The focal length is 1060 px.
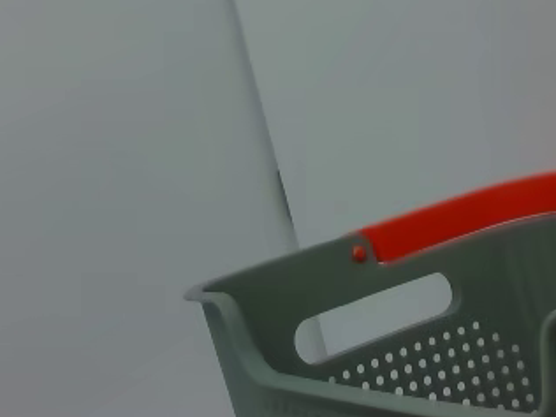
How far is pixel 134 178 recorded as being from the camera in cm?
91.1

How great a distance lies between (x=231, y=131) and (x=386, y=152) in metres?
0.178

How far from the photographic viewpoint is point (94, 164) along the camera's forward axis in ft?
2.939

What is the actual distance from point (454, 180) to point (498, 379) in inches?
6.66

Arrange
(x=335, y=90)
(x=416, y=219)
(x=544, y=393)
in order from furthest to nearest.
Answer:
(x=335, y=90), (x=416, y=219), (x=544, y=393)

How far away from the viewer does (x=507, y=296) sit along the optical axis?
2.169 feet

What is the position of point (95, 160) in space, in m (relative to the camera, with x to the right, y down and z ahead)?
(-0.155, -0.040, 0.897)

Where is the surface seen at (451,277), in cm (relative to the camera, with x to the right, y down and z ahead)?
(10.4, 4.1, 65.1)

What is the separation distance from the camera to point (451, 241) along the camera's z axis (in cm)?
65.3

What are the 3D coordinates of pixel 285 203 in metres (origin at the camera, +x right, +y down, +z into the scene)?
(0.007, -0.005, 0.976)

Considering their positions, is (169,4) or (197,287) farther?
(169,4)

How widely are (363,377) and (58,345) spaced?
13.58 inches

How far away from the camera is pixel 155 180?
3.018 feet

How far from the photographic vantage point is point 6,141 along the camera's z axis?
0.865 metres

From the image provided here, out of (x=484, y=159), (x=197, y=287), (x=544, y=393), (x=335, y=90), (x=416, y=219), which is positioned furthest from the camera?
(x=335, y=90)

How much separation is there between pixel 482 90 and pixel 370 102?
0.405 ft

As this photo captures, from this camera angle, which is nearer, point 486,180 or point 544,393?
point 544,393

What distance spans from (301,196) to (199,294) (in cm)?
42.3

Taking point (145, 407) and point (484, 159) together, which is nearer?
point (484, 159)

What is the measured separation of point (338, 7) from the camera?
0.831 meters

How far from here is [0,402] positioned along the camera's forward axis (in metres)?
0.853

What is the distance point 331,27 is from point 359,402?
19.24 inches

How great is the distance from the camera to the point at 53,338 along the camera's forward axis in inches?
34.40
